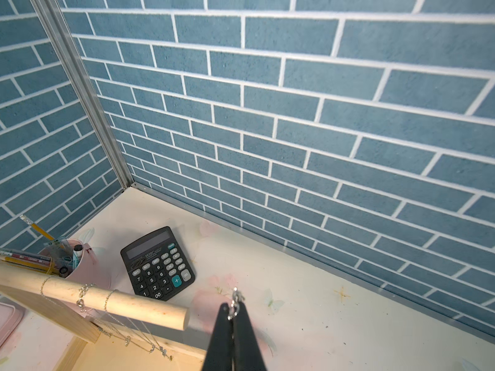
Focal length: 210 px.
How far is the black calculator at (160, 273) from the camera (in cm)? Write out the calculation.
Physical size ≈ 14.6 cm
Endpoints: (141, 237), (172, 296)
Size in pixels = √((172 − 141)² + (296 − 237)²) = 67 px
Depth = focal length × physical size ÷ size in pixels = 210 × 14.6 ÷ 67 = 45.8 cm
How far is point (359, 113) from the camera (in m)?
0.286
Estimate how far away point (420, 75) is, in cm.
23.6
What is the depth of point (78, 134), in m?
0.559
